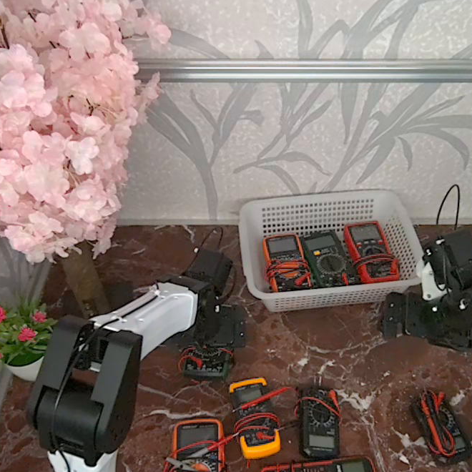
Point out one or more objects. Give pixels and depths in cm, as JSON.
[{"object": "pink cherry blossom tree", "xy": [16, 98], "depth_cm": 53.8}, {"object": "small yellow multimeter", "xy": [262, 438], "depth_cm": 86.0}]
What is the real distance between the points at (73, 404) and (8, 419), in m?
0.49
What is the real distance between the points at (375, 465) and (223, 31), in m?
0.79
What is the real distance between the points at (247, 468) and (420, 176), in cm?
72.4
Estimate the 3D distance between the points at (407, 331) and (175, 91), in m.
0.63
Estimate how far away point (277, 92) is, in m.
1.02
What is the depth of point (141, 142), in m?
1.10
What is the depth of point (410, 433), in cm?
91.6
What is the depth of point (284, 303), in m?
1.03
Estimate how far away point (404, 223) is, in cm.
110.9
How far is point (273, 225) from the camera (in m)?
1.16
